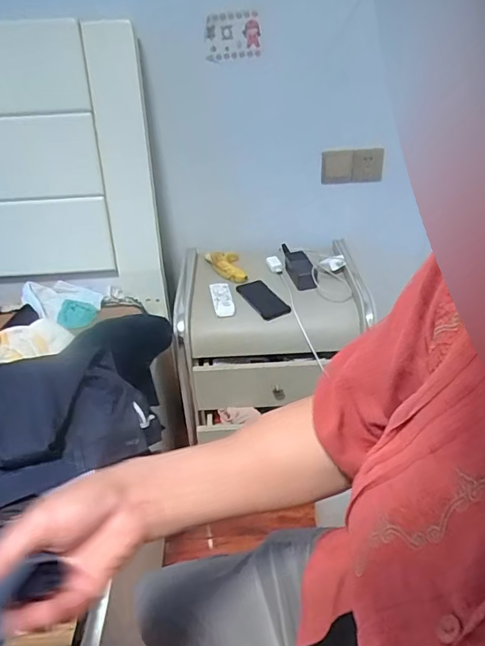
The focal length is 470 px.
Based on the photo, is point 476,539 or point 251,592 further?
point 251,592

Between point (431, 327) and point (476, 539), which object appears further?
point (431, 327)

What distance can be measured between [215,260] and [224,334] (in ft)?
0.817

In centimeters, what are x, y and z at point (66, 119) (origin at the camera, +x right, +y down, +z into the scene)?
(-45.8, -53.0, 122.2)

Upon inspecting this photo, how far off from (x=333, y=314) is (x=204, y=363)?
0.342m

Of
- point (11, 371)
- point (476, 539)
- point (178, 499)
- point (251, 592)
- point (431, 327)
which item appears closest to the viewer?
point (476, 539)

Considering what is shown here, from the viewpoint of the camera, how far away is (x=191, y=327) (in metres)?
1.132

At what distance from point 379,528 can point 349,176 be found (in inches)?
47.21

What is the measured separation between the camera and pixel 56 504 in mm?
314

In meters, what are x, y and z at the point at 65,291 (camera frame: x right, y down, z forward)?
(-0.499, -0.088, 1.323)

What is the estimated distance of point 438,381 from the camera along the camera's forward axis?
0.878 ft

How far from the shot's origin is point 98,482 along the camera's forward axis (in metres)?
0.333

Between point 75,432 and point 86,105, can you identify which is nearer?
point 75,432

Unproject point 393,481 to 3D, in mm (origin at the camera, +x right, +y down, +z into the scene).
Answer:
(90, 95, 280)

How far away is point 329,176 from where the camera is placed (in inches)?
51.75

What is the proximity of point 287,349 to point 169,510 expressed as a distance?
2.702ft

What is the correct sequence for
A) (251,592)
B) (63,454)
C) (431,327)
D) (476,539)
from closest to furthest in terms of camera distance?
(476,539) → (431,327) → (251,592) → (63,454)

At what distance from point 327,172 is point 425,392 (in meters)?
1.135

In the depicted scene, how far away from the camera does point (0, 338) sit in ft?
3.645

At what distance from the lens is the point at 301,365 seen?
3.685 feet

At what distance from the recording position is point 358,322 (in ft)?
3.821

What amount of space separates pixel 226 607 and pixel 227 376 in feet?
2.018

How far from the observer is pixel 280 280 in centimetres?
128.2
